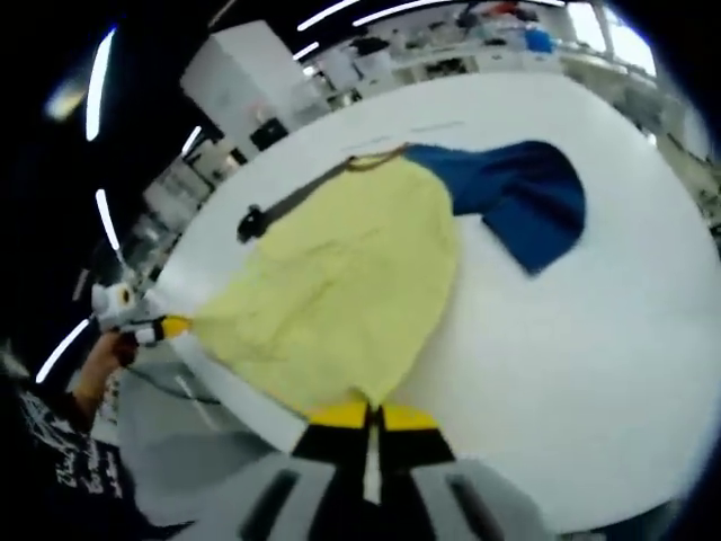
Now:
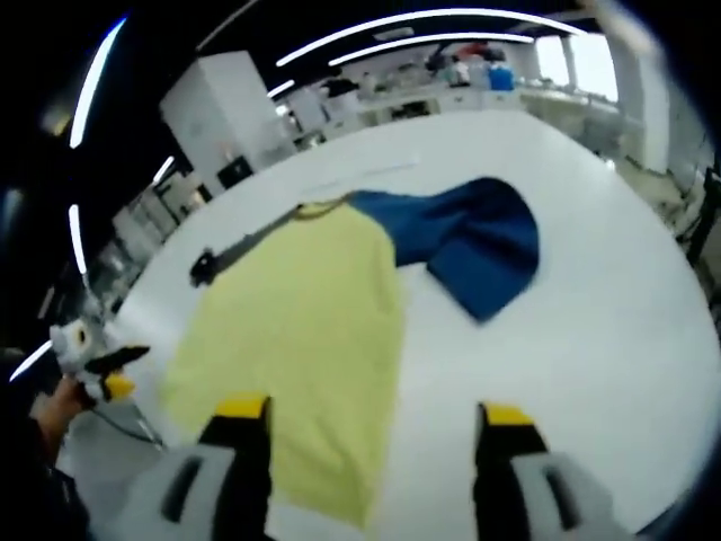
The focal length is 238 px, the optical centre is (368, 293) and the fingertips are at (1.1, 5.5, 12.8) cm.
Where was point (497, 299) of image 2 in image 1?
[546, 254]
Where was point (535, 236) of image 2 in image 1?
[582, 199]
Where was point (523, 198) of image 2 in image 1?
[571, 163]
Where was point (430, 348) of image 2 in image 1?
[486, 295]
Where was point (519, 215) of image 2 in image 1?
[567, 179]
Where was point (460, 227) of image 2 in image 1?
[512, 184]
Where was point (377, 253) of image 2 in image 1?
[436, 201]
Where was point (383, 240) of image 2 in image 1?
[441, 190]
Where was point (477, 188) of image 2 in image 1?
[527, 150]
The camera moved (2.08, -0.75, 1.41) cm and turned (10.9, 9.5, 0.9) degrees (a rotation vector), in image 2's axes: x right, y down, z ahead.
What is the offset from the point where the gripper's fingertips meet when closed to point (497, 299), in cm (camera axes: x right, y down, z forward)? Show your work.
In image 1: (546, 254)
Lens distortion: too large to triangulate
Estimated depth ≈ 18.1 cm
Right of the camera ≈ 10.9 cm
Down from the camera ≈ 0.5 cm
Offset = (right, down, depth) − fingertips = (10.9, 0.5, 18.1) − (1.1, 5.5, 12.8) = (9.8, -5.0, 5.3) cm
Would the fingertips close on that exact spot? no
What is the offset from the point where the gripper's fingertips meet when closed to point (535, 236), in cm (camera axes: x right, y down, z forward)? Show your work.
In image 1: (582, 199)
Lens distortion: too large to triangulate
Estimated depth ≈ 18.0 cm
Right of the camera ≈ 15.8 cm
Down from the camera ≈ -5.4 cm
Offset = (right, down, depth) − fingertips = (15.8, -5.4, 18.0) − (1.1, 5.5, 12.8) = (14.7, -10.9, 5.2) cm
Would the fingertips close on that exact spot? no
